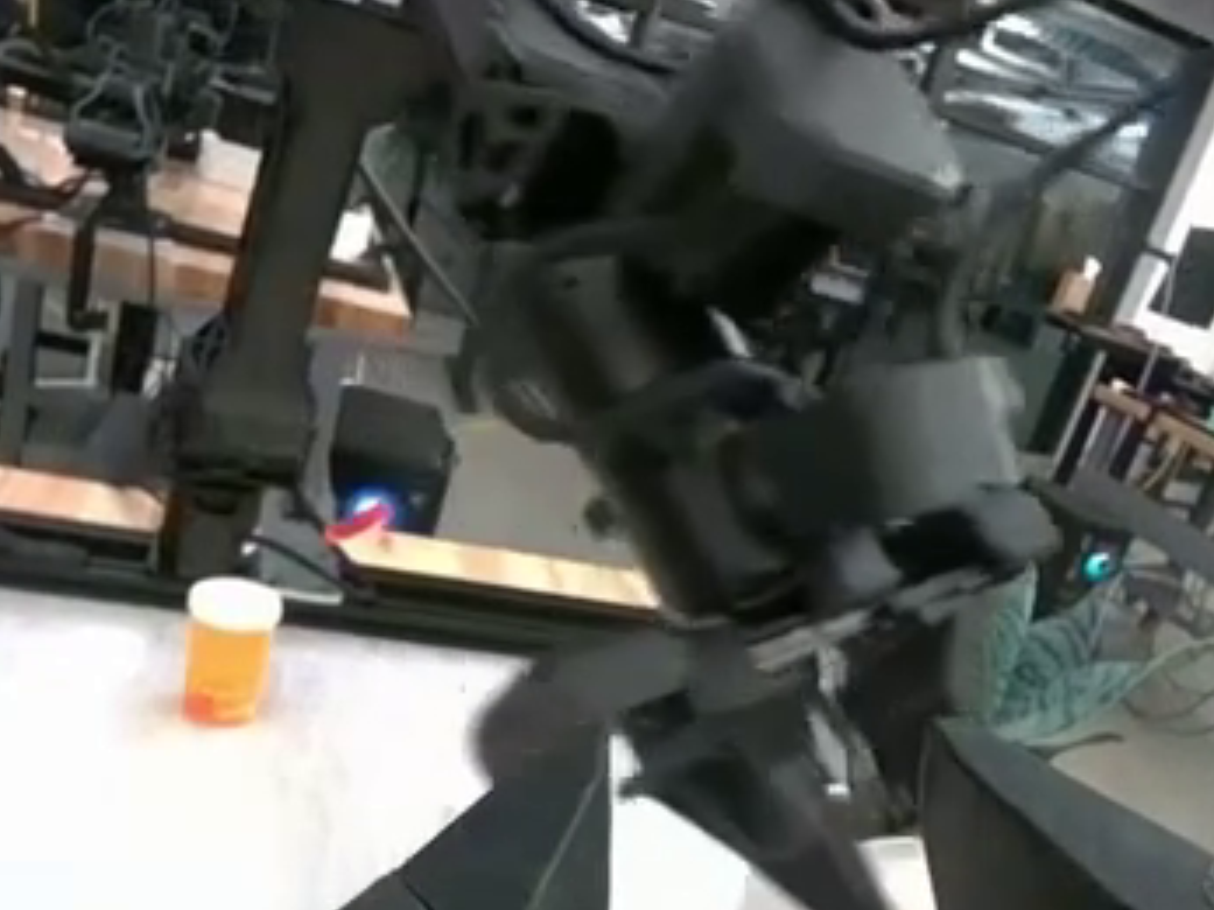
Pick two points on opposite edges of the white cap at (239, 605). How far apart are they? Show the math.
Real span ≈ 4.4 cm
Opposite edges: (190, 605), (281, 605)
Span in the image = 281 - 190 = 91 px
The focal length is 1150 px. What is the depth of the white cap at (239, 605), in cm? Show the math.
Depth = focal length * real span / span in the image = 1150 * 4.4 / 91 = 55.6 cm
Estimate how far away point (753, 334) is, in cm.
30.7
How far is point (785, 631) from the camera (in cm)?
28.3
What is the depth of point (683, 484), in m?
0.29
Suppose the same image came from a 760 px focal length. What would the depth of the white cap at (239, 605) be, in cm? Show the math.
Depth = focal length * real span / span in the image = 760 * 4.4 / 91 = 36.7 cm
